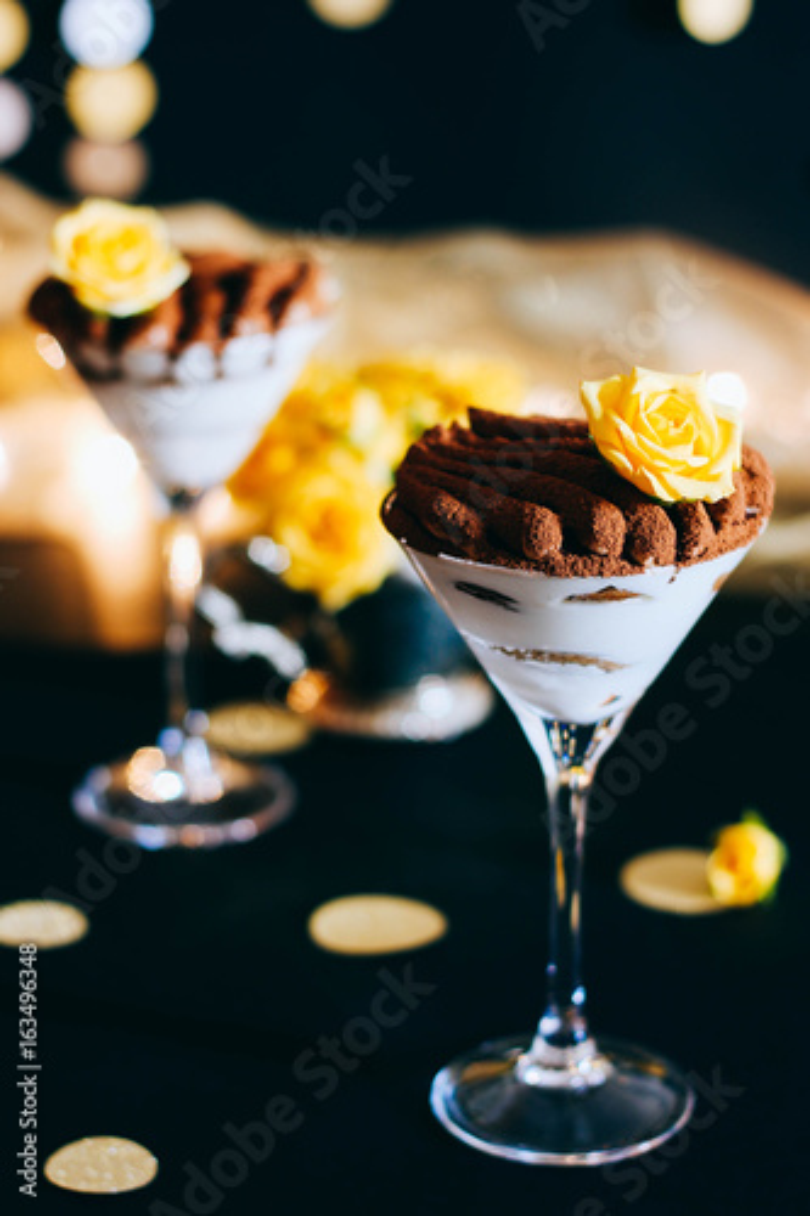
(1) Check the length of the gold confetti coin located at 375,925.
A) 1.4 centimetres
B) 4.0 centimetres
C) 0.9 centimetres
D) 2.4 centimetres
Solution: B) 4.0 centimetres
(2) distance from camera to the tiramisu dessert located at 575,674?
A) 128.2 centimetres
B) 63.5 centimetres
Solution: B) 63.5 centimetres
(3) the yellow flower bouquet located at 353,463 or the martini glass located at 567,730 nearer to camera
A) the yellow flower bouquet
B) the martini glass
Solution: B) the martini glass
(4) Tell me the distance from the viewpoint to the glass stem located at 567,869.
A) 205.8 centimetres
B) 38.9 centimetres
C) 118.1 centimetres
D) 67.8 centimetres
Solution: D) 67.8 centimetres
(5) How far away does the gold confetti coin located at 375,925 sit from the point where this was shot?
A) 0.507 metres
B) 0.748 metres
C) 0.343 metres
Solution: B) 0.748 metres
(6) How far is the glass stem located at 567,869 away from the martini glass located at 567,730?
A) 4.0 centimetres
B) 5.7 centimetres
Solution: A) 4.0 centimetres
